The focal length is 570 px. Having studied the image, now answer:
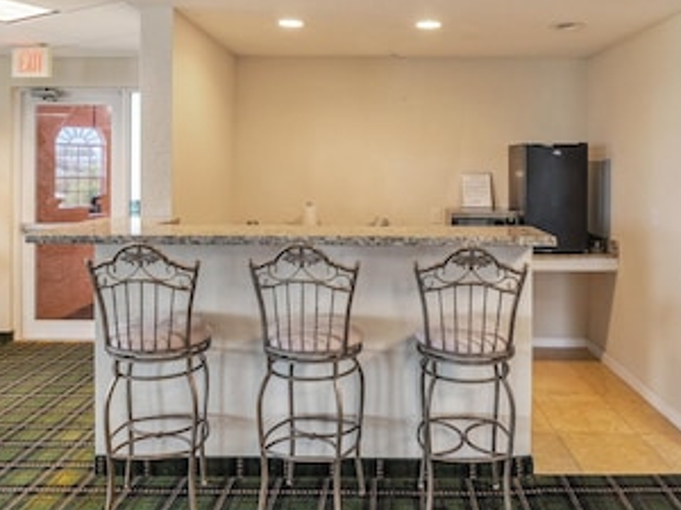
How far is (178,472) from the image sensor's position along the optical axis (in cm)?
322

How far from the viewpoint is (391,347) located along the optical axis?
302 cm

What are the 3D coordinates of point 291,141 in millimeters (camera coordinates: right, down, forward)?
(-411, -1020, 4916)

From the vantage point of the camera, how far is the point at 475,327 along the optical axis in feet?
9.55

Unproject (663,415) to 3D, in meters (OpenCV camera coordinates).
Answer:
(2.07, 0.99, 3.71)

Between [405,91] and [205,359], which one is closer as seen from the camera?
[205,359]

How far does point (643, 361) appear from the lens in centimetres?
398

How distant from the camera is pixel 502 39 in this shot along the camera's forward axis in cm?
395

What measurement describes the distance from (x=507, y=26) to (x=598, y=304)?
248 cm

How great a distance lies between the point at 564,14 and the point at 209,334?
2751 millimetres

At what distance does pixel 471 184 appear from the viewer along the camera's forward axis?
15.8 feet

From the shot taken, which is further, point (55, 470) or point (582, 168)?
point (582, 168)

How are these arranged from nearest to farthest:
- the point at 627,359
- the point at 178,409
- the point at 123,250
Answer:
the point at 123,250, the point at 178,409, the point at 627,359

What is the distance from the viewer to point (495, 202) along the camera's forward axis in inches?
192

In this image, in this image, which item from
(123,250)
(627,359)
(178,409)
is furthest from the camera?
(627,359)

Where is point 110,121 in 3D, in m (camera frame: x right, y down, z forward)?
(-2.13, -1.29, 5.32)

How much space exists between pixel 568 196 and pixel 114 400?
338 centimetres

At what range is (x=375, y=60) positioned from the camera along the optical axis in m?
4.77

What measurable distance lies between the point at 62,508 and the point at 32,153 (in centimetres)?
367

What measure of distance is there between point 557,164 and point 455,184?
0.90 meters

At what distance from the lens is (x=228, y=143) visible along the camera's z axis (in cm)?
465

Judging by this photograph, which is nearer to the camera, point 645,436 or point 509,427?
point 509,427

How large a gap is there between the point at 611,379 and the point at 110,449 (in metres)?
3.46
